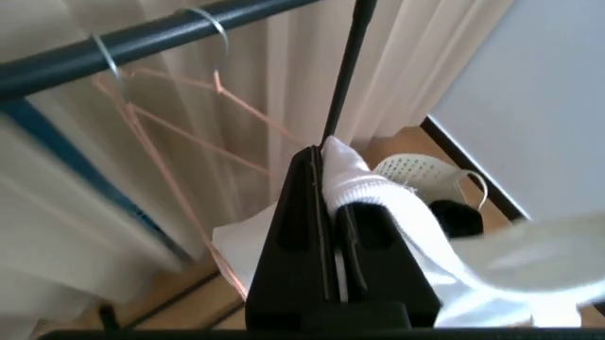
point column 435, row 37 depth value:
101.2 cm
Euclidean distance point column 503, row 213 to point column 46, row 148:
178.9 cm
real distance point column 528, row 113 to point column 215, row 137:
121.2 cm
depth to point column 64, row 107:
41.8 cm
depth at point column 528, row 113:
121.7 cm
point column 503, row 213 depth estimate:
153.9 cm
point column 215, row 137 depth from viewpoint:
80.4 cm
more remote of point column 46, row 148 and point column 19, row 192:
point column 19, row 192
